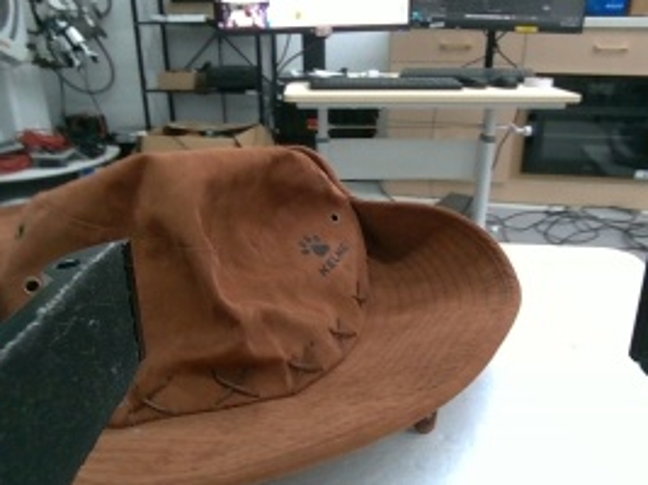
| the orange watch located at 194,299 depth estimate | No orange watch visible |
| the point at 408,267 observed depth | 35 cm |
| the point at 438,287 range from camera | 33 cm |
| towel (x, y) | No towel in this image |
| range to the hat located at 229,294 | 25 cm |
